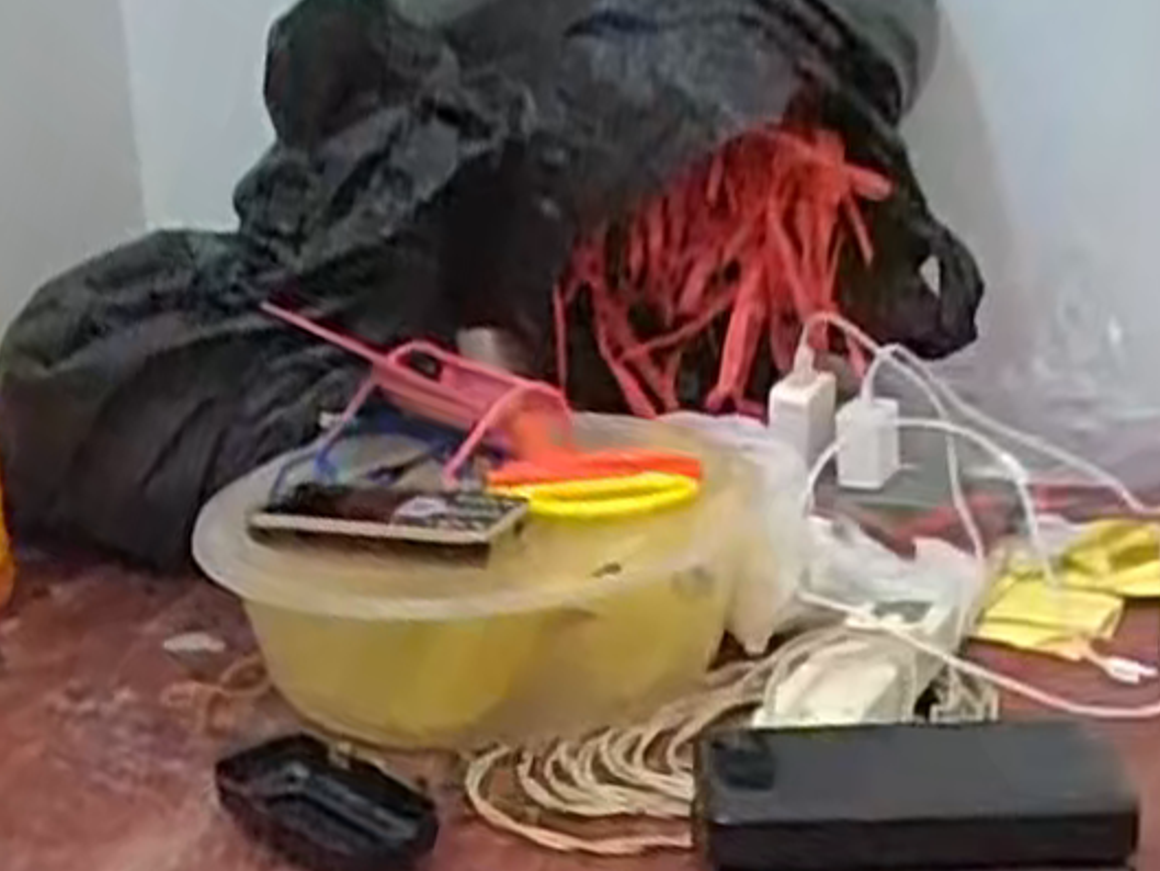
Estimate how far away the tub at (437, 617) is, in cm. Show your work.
Endpoints: (195, 563), (747, 493)
Real size ≈ 29.3 cm
Size in pixels = sqrt((747 - 195)^2 + (563 - 493)^2) = 556 px
Focal length ≈ 1650 px
Distance = focal length * real size / size in pixels = 1650 * 29.3 / 556 = 87.0 cm
